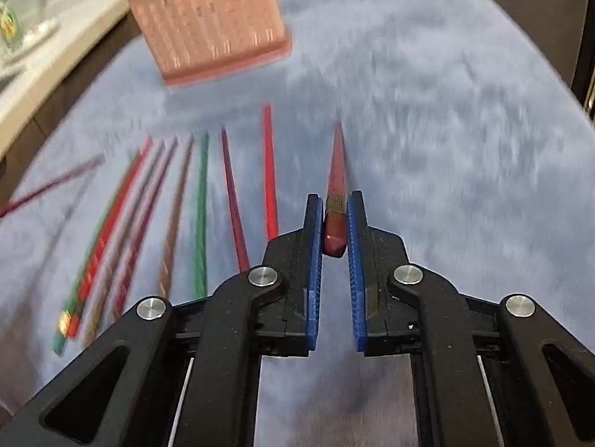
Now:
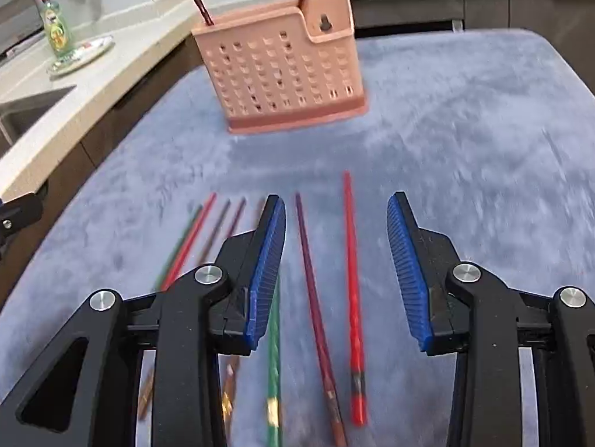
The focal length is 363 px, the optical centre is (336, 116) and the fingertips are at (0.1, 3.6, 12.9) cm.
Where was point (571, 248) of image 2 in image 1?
[486, 154]
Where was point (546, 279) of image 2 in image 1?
[460, 184]
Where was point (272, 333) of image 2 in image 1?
[198, 251]
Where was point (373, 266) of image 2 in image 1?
[288, 182]
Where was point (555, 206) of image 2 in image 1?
[468, 118]
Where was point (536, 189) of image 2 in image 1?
[449, 103]
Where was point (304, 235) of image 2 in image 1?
[228, 161]
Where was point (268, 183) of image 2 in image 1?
[197, 123]
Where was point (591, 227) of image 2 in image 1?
[506, 135]
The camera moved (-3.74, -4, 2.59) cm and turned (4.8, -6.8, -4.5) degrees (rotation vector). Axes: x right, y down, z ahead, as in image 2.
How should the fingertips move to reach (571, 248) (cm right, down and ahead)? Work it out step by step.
In image 1: (486, 154)
Lens distortion: too large to triangulate
Estimated depth ≈ 22.6 cm
Right of the camera ≈ 18.5 cm
Down from the camera ≈ 10.3 cm
Offset = (right, down, depth) − fingertips = (18.5, 10.3, 22.6) − (0.1, 3.6, 12.9) = (18.4, 6.7, 9.7) cm
Is that point where the fingertips would close? no
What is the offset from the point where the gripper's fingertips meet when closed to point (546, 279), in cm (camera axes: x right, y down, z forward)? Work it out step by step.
In image 1: (460, 184)
Lens distortion: too large to triangulate
Estimated depth ≈ 21.2 cm
Right of the camera ≈ 15.3 cm
Down from the camera ≈ 11.8 cm
Offset = (right, down, depth) − fingertips = (15.3, 11.8, 21.2) − (0.1, 3.6, 12.9) = (15.2, 8.2, 8.3) cm
Is that point where the fingertips would close? no
